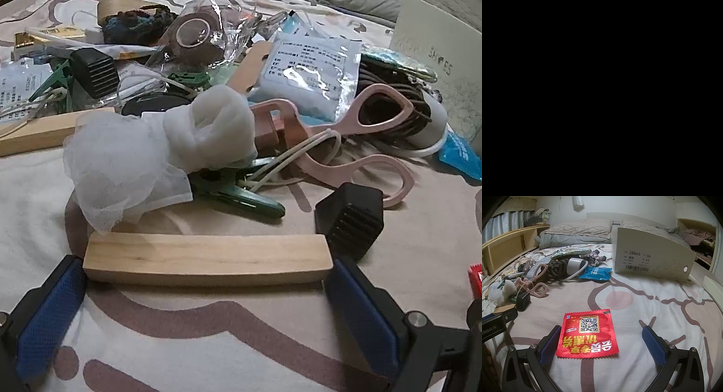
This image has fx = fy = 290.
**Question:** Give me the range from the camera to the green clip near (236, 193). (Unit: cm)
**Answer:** 12.9 cm.

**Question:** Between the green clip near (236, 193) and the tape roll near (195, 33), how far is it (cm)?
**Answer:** 14.8 cm.

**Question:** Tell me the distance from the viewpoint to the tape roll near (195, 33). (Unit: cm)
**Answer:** 19.8 cm.

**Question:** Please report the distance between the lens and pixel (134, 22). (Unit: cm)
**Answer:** 22.3 cm.

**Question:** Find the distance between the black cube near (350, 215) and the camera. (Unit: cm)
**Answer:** 11.5 cm.

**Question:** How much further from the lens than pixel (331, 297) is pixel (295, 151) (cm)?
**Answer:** 3.3 cm.

